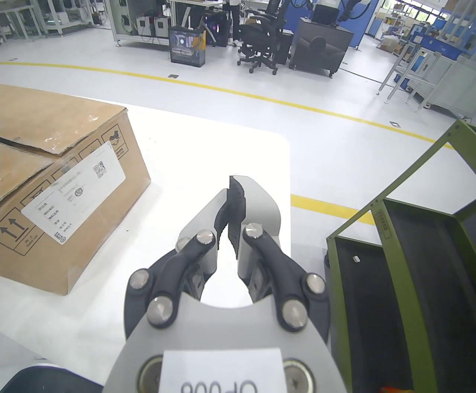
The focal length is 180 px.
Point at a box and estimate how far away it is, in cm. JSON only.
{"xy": [73, 171], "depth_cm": 20.9}
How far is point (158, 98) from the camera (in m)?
1.87
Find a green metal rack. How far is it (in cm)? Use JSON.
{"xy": [404, 300], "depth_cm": 45.8}
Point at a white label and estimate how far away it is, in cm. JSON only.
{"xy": [65, 205], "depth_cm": 20.9}
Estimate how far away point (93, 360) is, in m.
0.20
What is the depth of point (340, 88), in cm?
268.3
